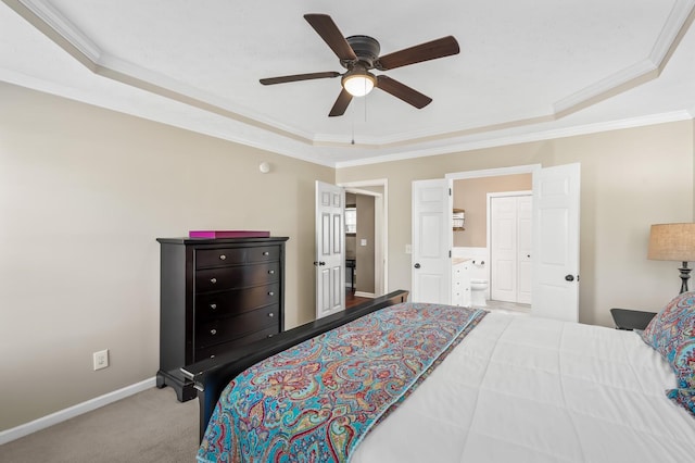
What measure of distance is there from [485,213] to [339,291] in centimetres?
301

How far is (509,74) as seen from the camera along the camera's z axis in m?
2.47

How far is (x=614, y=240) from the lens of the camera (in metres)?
3.15

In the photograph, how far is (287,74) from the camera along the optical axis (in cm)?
249

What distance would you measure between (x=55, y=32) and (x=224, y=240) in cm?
165

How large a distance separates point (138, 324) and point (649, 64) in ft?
14.2

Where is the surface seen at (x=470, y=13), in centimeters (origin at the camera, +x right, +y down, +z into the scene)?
(67, -118, 179)

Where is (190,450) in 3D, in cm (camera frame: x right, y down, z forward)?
(-96, 134, 203)

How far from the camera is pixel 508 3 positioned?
172 cm

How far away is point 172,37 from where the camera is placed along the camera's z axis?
202cm

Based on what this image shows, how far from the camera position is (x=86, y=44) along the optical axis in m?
2.04

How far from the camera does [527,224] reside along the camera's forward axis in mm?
5469

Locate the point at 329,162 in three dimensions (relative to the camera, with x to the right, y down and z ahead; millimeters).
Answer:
(-266, -1022, 4906)

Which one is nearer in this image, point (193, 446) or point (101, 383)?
point (193, 446)

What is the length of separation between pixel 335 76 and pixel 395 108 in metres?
1.33

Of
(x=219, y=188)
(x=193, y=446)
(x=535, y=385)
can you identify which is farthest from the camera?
(x=219, y=188)

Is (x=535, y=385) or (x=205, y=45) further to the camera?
(x=205, y=45)

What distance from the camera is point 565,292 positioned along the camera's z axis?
3.16 m

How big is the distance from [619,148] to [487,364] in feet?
9.66

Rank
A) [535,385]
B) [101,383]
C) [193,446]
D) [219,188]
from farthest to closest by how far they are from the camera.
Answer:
[219,188]
[101,383]
[193,446]
[535,385]

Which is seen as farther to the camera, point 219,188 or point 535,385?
point 219,188

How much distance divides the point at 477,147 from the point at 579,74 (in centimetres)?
146

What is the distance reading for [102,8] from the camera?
69.4 inches
